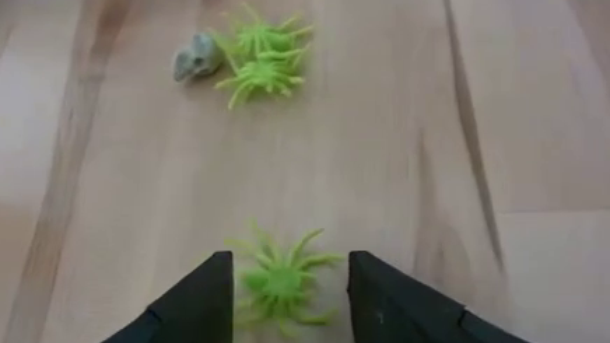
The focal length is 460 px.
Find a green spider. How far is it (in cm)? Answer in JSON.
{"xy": [266, 74], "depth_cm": 14.2}
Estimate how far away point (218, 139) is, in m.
0.141
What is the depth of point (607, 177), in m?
0.106
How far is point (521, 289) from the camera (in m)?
0.100
